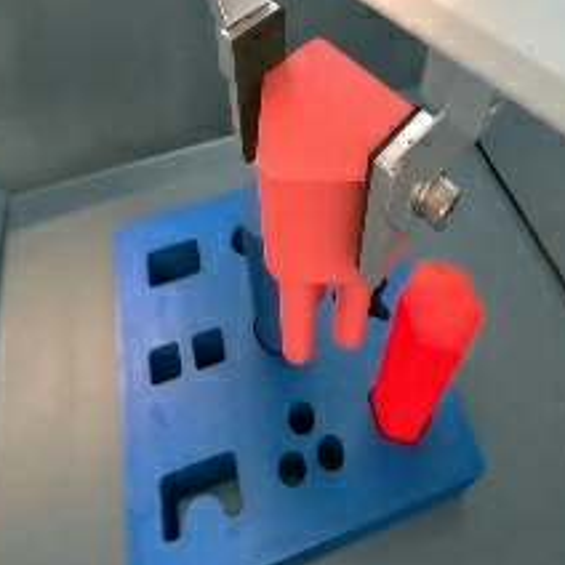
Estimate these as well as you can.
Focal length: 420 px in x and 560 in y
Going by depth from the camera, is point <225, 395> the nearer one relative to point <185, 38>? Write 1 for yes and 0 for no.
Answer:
1
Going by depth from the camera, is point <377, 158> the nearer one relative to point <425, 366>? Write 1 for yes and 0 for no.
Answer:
1
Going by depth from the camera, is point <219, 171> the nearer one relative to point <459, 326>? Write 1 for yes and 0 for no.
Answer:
0
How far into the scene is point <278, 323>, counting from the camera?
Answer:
approx. 0.282 m
